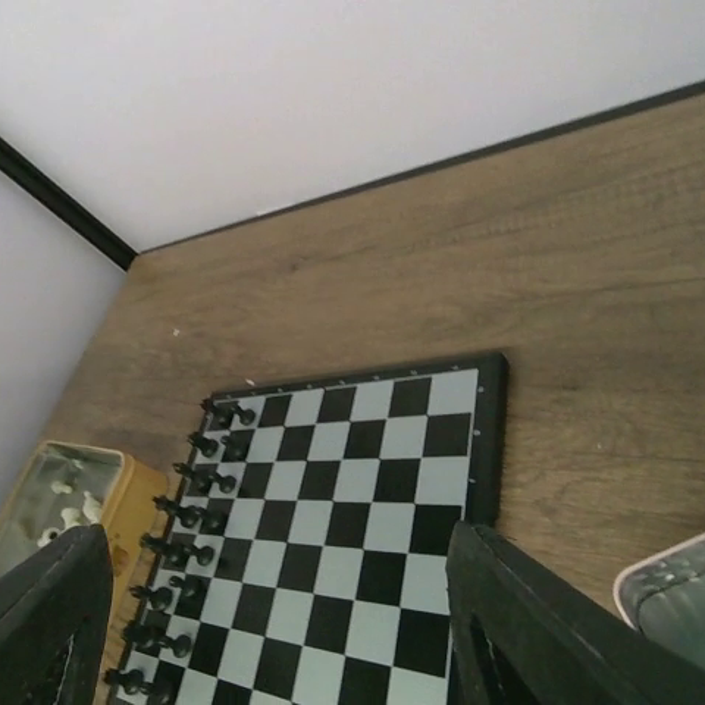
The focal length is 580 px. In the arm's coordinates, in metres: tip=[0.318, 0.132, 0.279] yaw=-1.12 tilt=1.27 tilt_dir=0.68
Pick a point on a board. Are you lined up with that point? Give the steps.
Board: pixel (322, 605)
Spot straight below the gripper: below the picture
Offset right in the picture ≈ -0.144 m
Offset up in the picture ≈ 0.093 m
Picture right, in the arm's axes = (cos(yaw), sin(yaw)) = (cos(-1.12), sin(-1.12)) = (0.436, -0.900)
Picture up, in the arm's axes = (-sin(yaw), cos(yaw)) = (0.900, 0.436)
Move = offset right · picture right + offset up · picture up = -0.144 · (0.436, -0.900) + 0.093 · (0.900, 0.436) = (0.021, 0.170) m
New position = tip + move = (0.318, 0.132) + (0.021, 0.170) = (0.339, 0.302) m
Distance to move = √(0.021² + 0.170²) = 0.171 m
Lined up (within 0.02 m)? 0.171 ≥ 0.02, so no
